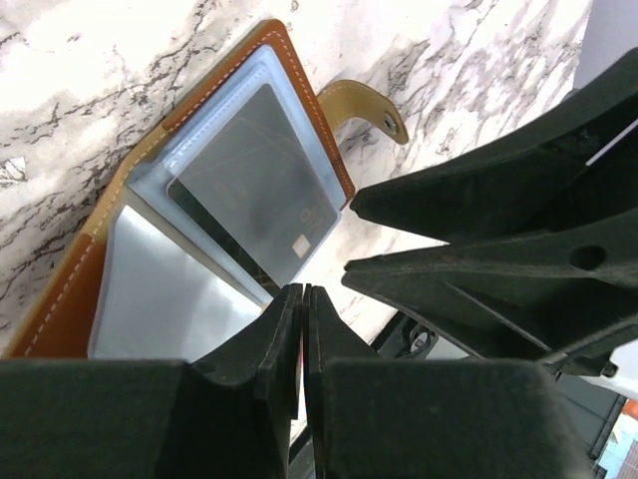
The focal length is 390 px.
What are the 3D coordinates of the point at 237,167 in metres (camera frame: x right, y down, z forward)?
(-0.031, -0.028, 0.144)

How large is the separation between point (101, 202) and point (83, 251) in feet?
0.05

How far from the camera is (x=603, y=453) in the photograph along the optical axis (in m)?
1.96

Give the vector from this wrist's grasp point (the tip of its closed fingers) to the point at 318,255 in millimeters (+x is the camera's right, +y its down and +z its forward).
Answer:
(4, -12, 78)

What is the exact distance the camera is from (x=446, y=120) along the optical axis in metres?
0.27

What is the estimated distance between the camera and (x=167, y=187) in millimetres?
126

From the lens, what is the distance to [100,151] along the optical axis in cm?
11.9

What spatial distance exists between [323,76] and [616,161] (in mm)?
121

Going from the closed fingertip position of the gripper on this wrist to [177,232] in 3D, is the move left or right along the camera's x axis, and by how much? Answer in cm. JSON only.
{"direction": "left", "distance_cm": 4.3}

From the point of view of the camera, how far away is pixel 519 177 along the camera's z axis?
0.518 ft

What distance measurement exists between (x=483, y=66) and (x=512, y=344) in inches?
8.50

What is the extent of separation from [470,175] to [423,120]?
0.10 metres

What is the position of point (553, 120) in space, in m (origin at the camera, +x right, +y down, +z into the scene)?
(0.089, -0.048, 0.150)

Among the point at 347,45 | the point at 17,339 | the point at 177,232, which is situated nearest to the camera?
the point at 17,339

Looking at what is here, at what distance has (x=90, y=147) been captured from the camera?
0.12 meters

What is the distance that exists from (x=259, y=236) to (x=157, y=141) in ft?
0.19

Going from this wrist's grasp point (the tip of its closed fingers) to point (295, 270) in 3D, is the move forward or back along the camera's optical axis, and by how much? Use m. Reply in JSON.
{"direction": "forward", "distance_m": 0.045}

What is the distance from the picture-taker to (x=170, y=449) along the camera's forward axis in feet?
0.10

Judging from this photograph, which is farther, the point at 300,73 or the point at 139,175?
the point at 300,73

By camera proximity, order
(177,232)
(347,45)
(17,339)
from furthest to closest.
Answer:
(347,45) → (177,232) → (17,339)

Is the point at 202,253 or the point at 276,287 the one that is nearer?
the point at 202,253

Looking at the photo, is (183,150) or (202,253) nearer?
(183,150)

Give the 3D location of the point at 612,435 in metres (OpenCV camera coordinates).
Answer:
(1.487, 0.979, 1.982)

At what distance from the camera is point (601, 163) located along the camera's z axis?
0.15 meters

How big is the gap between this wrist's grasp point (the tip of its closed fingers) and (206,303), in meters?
0.04

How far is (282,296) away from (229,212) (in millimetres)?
41

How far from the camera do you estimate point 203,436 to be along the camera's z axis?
0.124 ft
